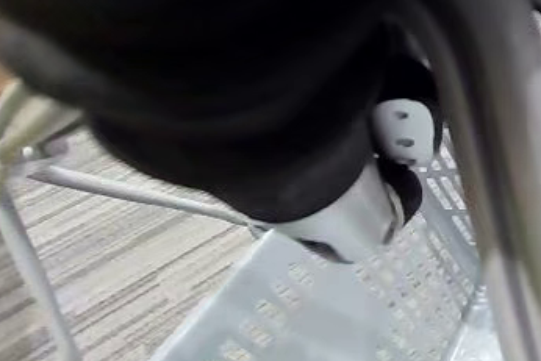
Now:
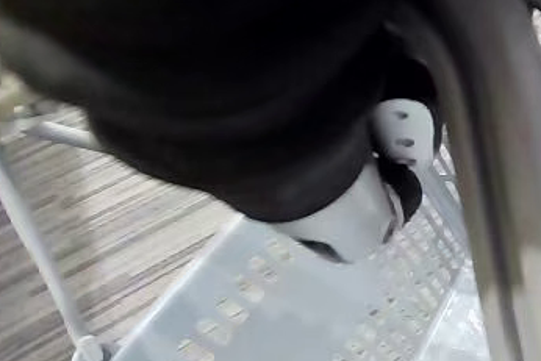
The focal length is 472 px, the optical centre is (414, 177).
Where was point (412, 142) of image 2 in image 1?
on the gripper
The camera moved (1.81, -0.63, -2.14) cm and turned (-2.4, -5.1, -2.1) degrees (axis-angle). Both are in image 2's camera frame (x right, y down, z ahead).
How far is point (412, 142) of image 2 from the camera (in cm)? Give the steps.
Match in image 1: it moves with the camera, so can't triangulate
Estimated depth ≈ 10.9 cm
